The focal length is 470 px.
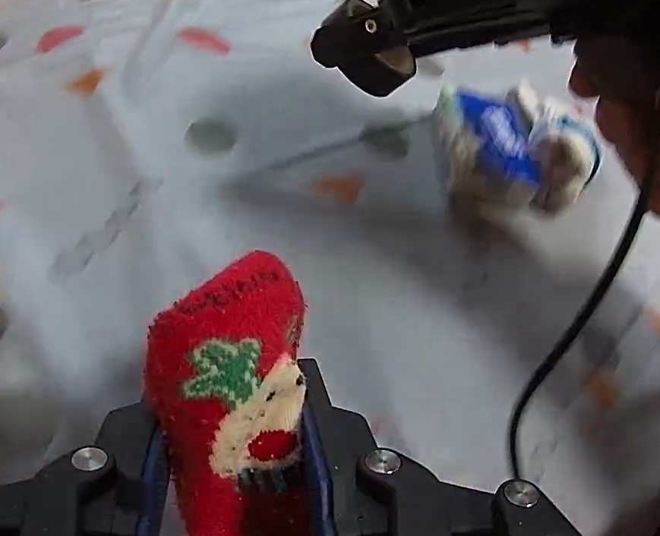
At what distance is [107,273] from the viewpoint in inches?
7.28

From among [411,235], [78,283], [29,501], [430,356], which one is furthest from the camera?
[411,235]

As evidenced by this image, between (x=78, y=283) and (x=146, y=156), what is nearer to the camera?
(x=78, y=283)

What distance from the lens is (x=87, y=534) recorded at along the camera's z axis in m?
0.058

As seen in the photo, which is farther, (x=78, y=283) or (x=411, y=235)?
(x=411, y=235)

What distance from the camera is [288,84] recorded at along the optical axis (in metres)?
0.276

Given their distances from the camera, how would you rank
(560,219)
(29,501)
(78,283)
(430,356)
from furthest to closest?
(560,219) → (430,356) → (78,283) → (29,501)

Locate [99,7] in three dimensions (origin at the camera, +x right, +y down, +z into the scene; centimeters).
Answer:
(-16.4, -19.7, 27.8)

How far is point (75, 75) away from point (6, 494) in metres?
0.261

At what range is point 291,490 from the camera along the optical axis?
8.7 centimetres

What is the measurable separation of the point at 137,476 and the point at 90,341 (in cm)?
11.5

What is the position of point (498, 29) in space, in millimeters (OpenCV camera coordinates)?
(76, -97, 170)

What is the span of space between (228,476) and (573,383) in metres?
0.193

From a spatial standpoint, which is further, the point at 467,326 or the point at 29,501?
the point at 467,326

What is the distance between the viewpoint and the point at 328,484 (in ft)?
0.250

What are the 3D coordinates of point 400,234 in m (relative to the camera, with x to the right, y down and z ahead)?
(0.036, -0.016, 0.234)

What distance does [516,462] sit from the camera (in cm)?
18.3

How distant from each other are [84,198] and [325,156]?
5.07 inches

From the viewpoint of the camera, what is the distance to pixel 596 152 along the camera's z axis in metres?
0.247

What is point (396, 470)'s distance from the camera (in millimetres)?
77

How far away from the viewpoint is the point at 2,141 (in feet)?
0.667

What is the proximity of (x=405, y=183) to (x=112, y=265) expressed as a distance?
0.521 ft

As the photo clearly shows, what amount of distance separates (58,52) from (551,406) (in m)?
0.357
